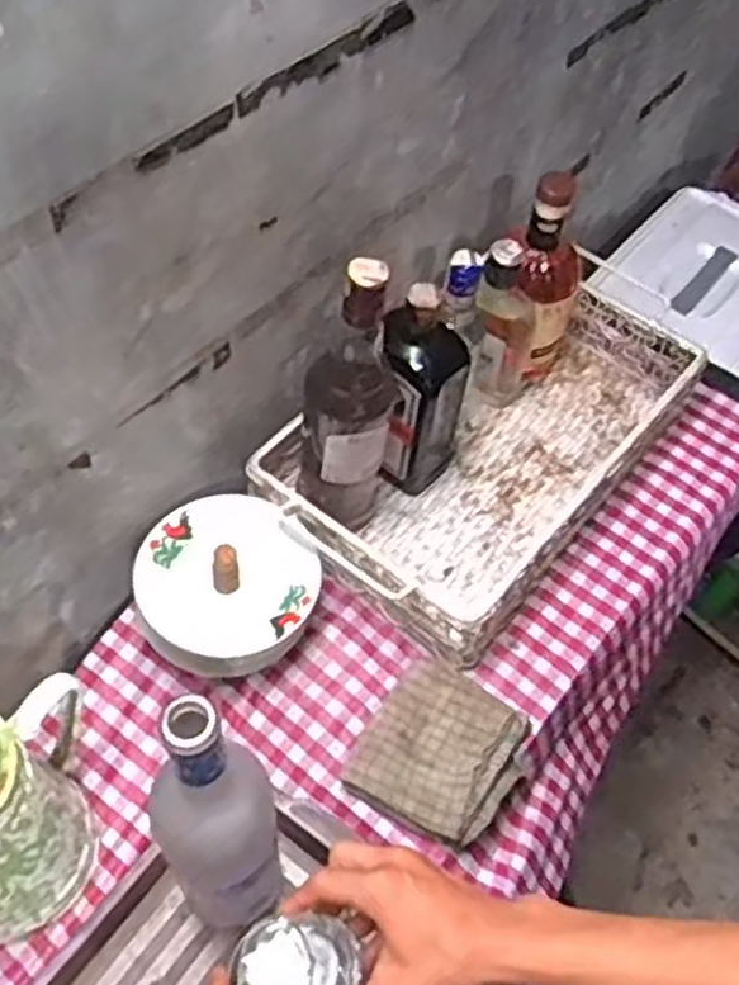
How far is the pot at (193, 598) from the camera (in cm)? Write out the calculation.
Opposite edges: (132, 586), (321, 586)
True span ≈ 15.7 cm
Span in the image = 321 - 132 = 189 px
Focal length ≈ 950 px
Depth = focal length * true span / span in the image = 950 * 15.7 / 189 = 78.9 cm
